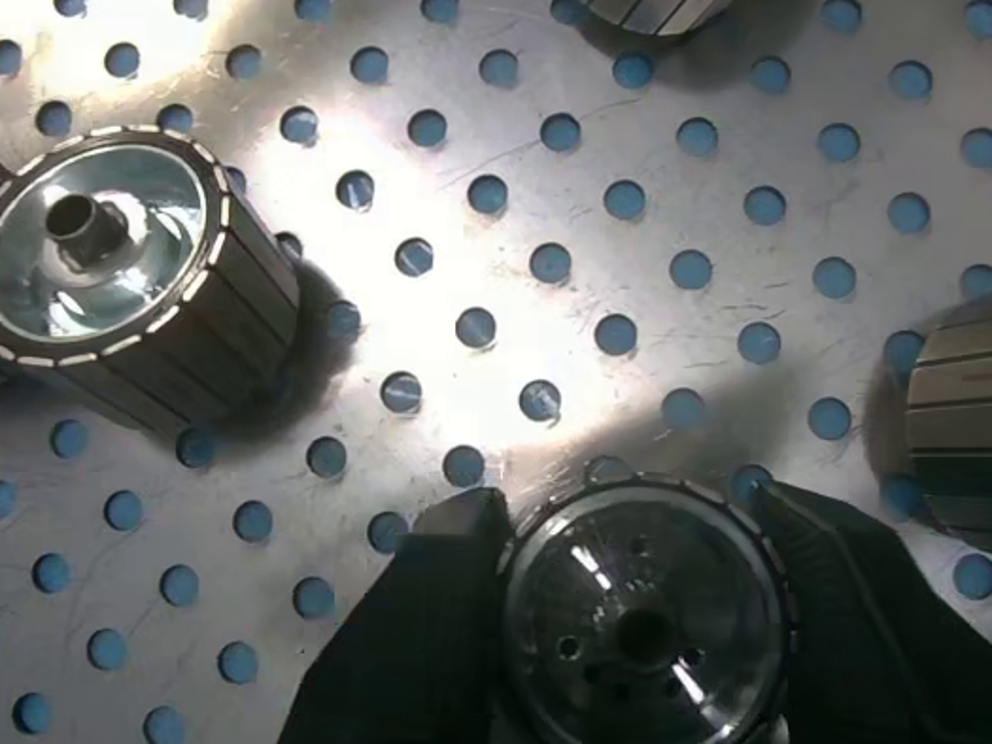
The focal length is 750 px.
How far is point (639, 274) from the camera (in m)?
0.113
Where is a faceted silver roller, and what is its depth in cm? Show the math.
Pixel: (649, 616)
Opposite edges: (503, 634), (792, 628)
Size in the image = √((792 - 503)² + (634 - 628)²) = 289 px
Actual size ≈ 3.6 cm
Distance from the camera = focal length × actual size / size in the image = 750 × 3.6 / 289 = 9.3 cm
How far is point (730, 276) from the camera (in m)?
0.112
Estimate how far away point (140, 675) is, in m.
0.110
